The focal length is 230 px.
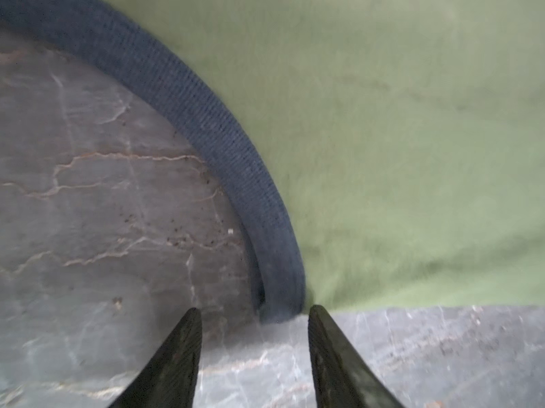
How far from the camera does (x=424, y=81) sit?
10.1 centimetres

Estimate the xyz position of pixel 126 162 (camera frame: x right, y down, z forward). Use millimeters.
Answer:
(-55, -15, 81)

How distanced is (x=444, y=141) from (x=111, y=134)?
13.8 cm

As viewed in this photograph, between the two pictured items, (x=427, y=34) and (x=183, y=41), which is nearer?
(x=183, y=41)

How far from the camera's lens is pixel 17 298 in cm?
7.9

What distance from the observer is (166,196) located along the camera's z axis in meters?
0.09

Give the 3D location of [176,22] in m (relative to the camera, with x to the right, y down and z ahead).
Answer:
(-0.033, -0.059, 0.075)

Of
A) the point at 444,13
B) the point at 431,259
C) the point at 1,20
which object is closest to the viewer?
the point at 1,20

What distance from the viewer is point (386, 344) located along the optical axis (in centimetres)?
13.3

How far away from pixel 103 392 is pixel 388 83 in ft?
0.56

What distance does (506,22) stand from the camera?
0.353 ft

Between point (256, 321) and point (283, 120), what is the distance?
0.280ft

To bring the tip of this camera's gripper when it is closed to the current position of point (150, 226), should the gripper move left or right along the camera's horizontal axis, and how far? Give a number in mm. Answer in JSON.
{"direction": "left", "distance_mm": 41}

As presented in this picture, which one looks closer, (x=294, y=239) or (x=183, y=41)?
(x=183, y=41)

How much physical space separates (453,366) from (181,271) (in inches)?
6.77

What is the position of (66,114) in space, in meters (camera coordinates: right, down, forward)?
(-0.072, -0.029, 0.073)

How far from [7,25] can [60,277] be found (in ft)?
0.27

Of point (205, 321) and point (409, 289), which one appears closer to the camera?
point (205, 321)

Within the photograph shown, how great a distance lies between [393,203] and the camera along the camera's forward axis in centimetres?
10.6

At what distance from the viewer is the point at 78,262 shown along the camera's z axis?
8.3 centimetres

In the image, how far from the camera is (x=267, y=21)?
8.2 centimetres

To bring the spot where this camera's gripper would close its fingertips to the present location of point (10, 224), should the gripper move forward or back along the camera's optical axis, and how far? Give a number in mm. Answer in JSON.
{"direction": "back", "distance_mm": 22}

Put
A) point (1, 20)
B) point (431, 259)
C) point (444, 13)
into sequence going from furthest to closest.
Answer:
point (431, 259), point (444, 13), point (1, 20)

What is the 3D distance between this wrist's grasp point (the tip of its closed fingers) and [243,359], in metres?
0.03

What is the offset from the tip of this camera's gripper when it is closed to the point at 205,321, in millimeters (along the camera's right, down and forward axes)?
(-23, 1, 5)

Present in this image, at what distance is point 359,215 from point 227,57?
8.0 centimetres

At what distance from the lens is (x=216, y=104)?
82mm
